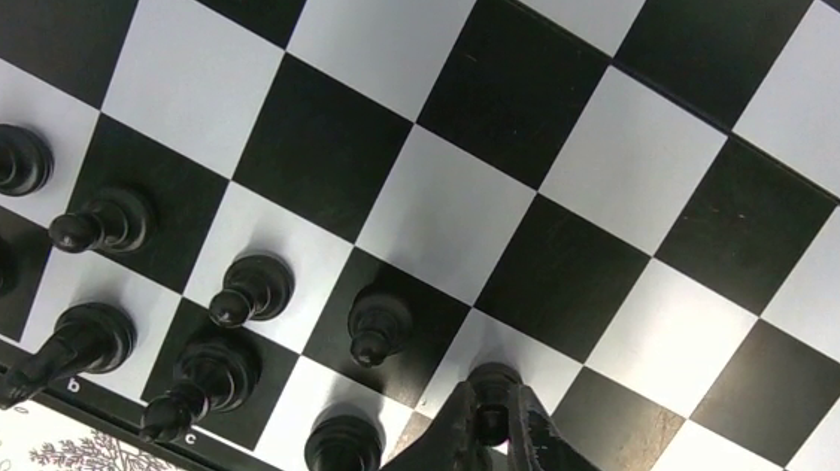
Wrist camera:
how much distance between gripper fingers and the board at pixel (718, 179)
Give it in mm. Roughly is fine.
72 mm
